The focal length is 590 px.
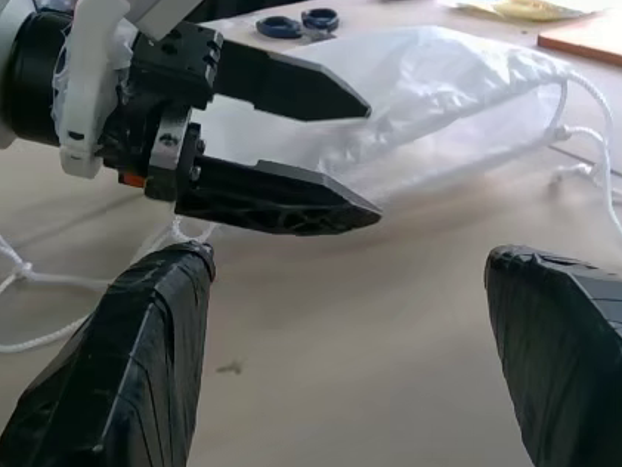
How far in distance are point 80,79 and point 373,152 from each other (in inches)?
4.96

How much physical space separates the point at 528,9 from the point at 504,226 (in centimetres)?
37.8

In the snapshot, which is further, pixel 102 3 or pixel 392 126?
pixel 392 126

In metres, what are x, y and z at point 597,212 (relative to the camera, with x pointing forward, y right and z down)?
(0.244, 0.118, -0.009)

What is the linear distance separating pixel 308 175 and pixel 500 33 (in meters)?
0.371

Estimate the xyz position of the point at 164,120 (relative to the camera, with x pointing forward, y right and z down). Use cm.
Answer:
(19.6, -5.0, -3.9)

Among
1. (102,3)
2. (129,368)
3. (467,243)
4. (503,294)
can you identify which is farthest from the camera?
(467,243)

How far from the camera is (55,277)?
0.251 metres

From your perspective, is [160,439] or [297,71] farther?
[297,71]

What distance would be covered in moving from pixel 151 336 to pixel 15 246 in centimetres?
25.3

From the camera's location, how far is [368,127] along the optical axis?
0.260 meters

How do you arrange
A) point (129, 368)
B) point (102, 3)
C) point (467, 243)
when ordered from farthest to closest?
1. point (467, 243)
2. point (102, 3)
3. point (129, 368)

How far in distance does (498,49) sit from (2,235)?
10.47 inches

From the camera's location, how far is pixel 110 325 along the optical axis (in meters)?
0.067

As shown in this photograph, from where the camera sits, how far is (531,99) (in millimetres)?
272

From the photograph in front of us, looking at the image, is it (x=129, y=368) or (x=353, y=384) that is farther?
(x=353, y=384)

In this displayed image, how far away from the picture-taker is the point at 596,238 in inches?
9.10

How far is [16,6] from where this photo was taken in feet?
0.671

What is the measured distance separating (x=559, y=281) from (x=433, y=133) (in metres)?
0.193

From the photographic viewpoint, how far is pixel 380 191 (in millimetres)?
249

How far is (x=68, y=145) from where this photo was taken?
0.196m

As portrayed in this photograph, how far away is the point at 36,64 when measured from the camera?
20.4 cm

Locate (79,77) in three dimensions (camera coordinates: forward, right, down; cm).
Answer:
(18.1, -7.4, -5.0)
